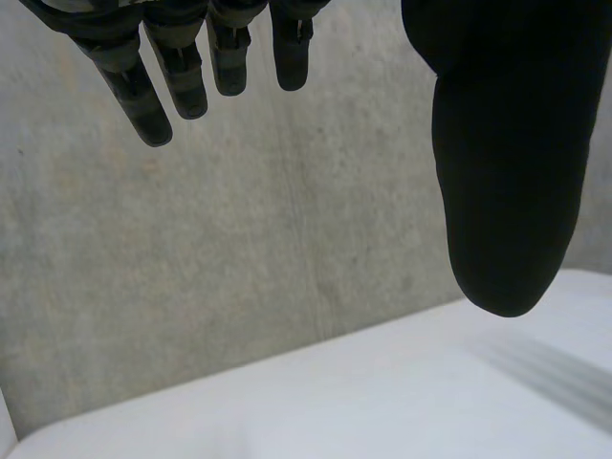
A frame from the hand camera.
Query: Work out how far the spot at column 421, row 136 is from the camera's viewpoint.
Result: About 80.4 centimeters.
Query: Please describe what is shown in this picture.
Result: The picture shows the dark fingers of a robotic hand extending from the top edge, with a smooth white surface below and a mottled grey surface behind.
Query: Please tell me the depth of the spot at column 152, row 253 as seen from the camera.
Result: Its depth is about 68.4 centimeters.
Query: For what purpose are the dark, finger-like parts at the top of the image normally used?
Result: They are normally used for grasping and handling objects.
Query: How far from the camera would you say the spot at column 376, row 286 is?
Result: About 80.7 centimeters.
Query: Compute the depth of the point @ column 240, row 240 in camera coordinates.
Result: 72.4 centimeters from the camera.
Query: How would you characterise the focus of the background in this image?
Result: Soft and slightly blurred.
